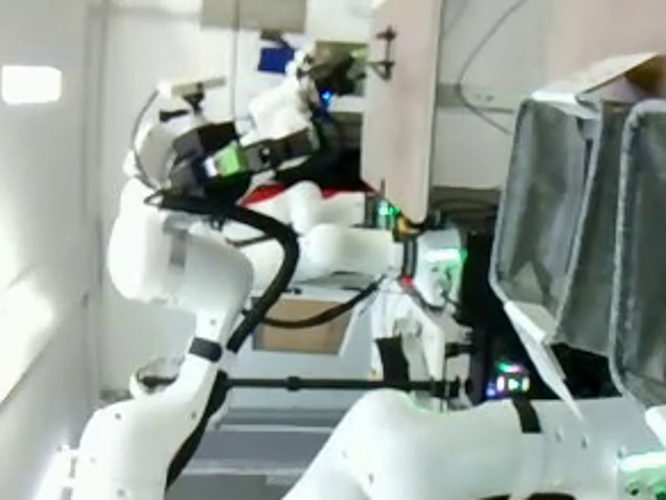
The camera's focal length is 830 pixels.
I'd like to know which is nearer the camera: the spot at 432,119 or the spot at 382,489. The spot at 382,489
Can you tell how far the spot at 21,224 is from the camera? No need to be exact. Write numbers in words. Four hundred thirty-one centimetres
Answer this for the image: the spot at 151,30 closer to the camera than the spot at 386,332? No
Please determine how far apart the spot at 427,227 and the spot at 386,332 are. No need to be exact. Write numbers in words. Forty-nine centimetres
